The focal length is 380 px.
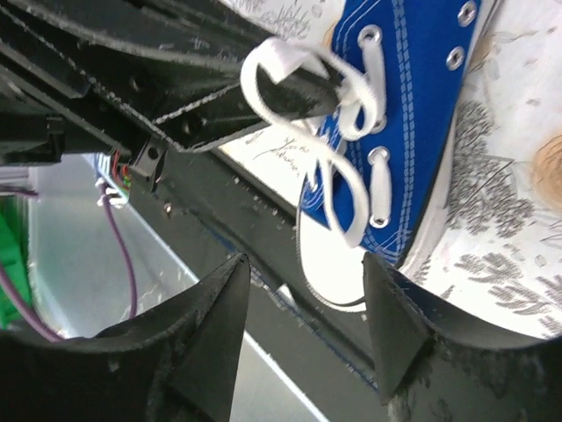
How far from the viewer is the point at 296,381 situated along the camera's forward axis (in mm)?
313

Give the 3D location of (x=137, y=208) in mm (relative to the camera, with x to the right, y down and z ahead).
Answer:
(-165, -2, 449)

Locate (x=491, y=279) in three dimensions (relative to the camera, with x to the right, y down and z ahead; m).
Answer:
(0.115, 0.037, 0.199)

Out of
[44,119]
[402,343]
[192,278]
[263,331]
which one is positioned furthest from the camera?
[192,278]

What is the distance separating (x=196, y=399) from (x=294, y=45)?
0.384 feet

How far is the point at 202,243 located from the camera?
1.222 feet

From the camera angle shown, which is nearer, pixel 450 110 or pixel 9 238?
pixel 450 110

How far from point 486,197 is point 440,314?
0.136m

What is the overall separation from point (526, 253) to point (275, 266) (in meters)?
0.183

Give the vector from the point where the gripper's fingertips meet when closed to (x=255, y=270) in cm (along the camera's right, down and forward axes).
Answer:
(-3.1, 3.1, 17.7)

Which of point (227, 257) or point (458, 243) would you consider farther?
point (227, 257)

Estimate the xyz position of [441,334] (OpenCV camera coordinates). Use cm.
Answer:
(3.0, 2.3, 6.9)

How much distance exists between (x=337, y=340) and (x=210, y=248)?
0.152 metres

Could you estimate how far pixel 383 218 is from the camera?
0.186m

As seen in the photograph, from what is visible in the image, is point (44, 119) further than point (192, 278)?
No

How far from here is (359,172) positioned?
17.9cm

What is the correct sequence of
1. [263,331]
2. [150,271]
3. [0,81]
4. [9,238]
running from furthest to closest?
[9,238]
[150,271]
[263,331]
[0,81]

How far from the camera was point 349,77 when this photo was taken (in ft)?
0.471

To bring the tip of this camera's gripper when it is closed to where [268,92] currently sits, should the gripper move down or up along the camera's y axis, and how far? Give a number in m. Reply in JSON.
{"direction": "up", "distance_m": 0.064}

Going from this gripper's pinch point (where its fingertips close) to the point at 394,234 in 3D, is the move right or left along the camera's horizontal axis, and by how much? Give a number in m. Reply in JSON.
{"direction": "right", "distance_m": 0.049}

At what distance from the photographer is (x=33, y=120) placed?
0.251 m

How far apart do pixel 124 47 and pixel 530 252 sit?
202 mm

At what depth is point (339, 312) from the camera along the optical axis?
274 millimetres

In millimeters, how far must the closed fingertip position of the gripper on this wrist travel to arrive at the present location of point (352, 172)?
50

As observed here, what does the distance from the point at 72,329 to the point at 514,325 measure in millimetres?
717

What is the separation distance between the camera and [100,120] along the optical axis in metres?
0.173

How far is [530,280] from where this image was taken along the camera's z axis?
18.5 centimetres
